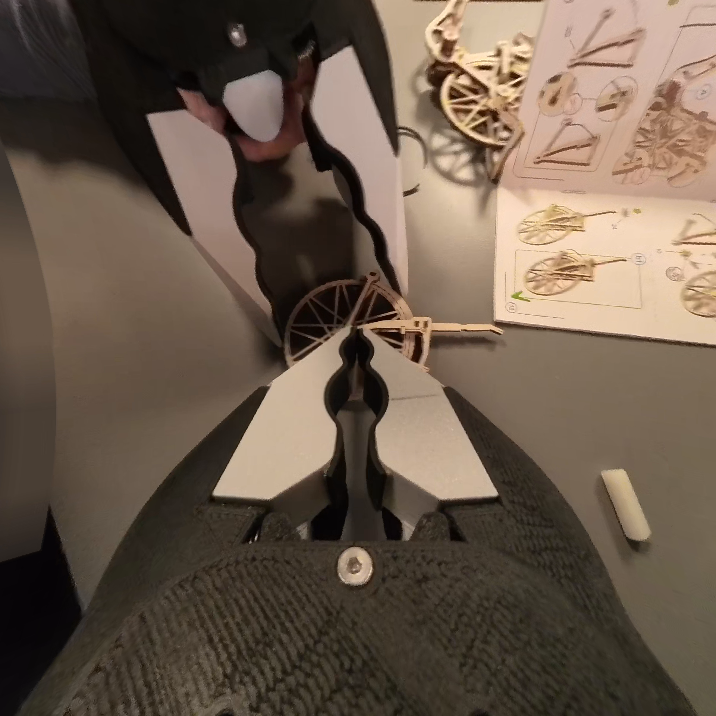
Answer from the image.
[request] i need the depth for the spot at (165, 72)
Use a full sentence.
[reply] The photo places the spot at (165, 72) at a depth of 10.4 cm.
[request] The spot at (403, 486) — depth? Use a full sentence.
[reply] As far as I can tell, the spot at (403, 486) is 6.8 cm from the camera.
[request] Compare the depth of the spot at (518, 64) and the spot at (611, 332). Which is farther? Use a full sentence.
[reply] Between the spot at (518, 64) and the spot at (611, 332), the one lying at greater depth is the spot at (518, 64).
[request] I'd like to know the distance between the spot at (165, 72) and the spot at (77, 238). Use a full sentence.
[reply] The Euclidean distance from the spot at (165, 72) to the spot at (77, 238) measures 14.1 cm.
